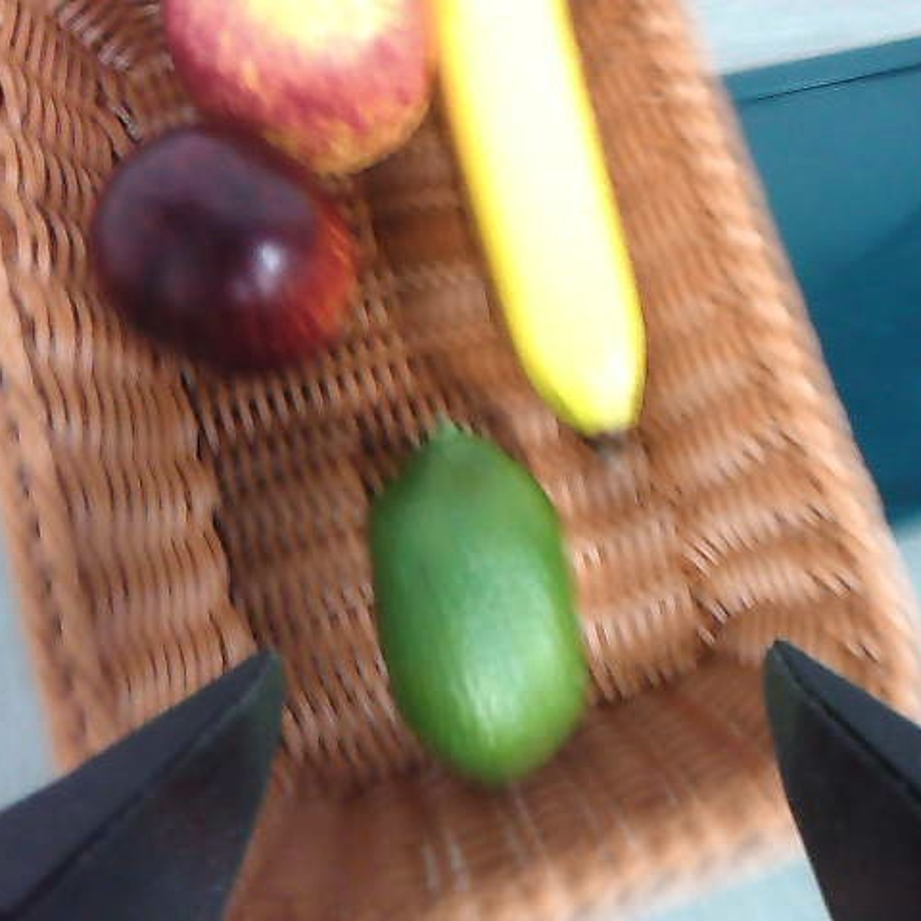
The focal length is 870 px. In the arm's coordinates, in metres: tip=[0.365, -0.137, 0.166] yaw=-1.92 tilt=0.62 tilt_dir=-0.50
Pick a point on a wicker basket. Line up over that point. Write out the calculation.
Wicker basket: at (726, 480)
Spot straight below the gripper: (496, 676)
Gap right in the image ≈ 0.067 m
Gap up in the image ≈ 0.053 m
Image right, in the arm's axes = (cos(yaw), sin(yaw)) = (cos(-1.92), sin(-1.92)) = (-0.342, -0.940)
Image up, in the arm's axes = (-sin(yaw), cos(yaw)) = (0.940, -0.342)
Move = gap right × image right + gap up × image up = 0.067 × (-0.342, -0.940) + 0.053 × (0.940, -0.342) = (0.027, -0.081) m
Goal = tip + move = (0.365, -0.137) + (0.027, -0.081) = (0.392, -0.218) m
Distance to move = √(0.027² + (-0.081)²) = 0.085 m
Lined up before the move (within 0.02 m)? 0.085 ≥ 0.02, so no
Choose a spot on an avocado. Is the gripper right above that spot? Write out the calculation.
Avocado: at (476, 609)
Spot straight below the gripper: (496, 676)
Gap right in the image ≈ -0.005 m
Gap up in the image ≈ 0.015 m
Image right, in the arm's axes = (cos(yaw), sin(yaw)) = (cos(-1.92), sin(-1.92)) = (-0.342, -0.940)
Image up, in the arm's axes = (-sin(yaw), cos(yaw)) = (0.940, -0.342)
Move = gap right × image right + gap up × image up = -0.005 × (-0.342, -0.940) + 0.015 × (0.940, -0.342) = (0.016, 0.000) m
Goal = tip + move = (0.365, -0.137) + (0.016, 0.000) = (0.381, -0.137) m
Distance to move = √(0.016² + 0.000²) = 0.016 m
Lined up (within 0.02 m)? 0.016 < 0.02, so yes
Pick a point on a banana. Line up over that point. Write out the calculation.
Banana: at (536, 202)
Spot straight below the gripper: (496, 676)
Gap right in the image ≈ 0.012 m
Gap up in the image ≈ 0.126 m
Image right, in the arm's axes = (cos(yaw), sin(yaw)) = (cos(-1.92), sin(-1.92)) = (-0.342, -0.940)
Image up, in the arm's axes = (-sin(yaw), cos(yaw)) = (0.940, -0.342)
Move = gap right × image right + gap up × image up = 0.012 × (-0.342, -0.940) + 0.126 × (0.940, -0.342) = (0.114, -0.054) m
Goal = tip + move = (0.365, -0.137) + (0.114, -0.054) = (0.479, -0.191) m
Distance to move = √(0.114² + (-0.054)²) = 0.126 m
Lined up before the move (within 0.02 m)? 0.126 ≥ 0.02, so no
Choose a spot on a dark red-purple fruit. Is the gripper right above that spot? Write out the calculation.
Dark red-purple fruit: at (231, 242)
Spot straight below the gripper: (496, 676)
Gap right in the image ≈ -0.063 m
Gap up in the image ≈ 0.100 m
Image right, in the arm's axes = (cos(yaw), sin(yaw)) = (cos(-1.92), sin(-1.92)) = (-0.342, -0.940)
Image up, in the arm's axes = (-sin(yaw), cos(yaw)) = (0.940, -0.342)
Move = gap right × image right + gap up × image up = -0.063 × (-0.342, -0.940) + 0.100 × (0.940, -0.342) = (0.116, 0.025) m
Goal = tip + move = (0.365, -0.137) + (0.116, 0.025) = (0.481, -0.112) m
Distance to move = √(0.116² + 0.025²) = 0.119 m
Lined up (within 0.02 m)? 0.119 ≥ 0.02, so no
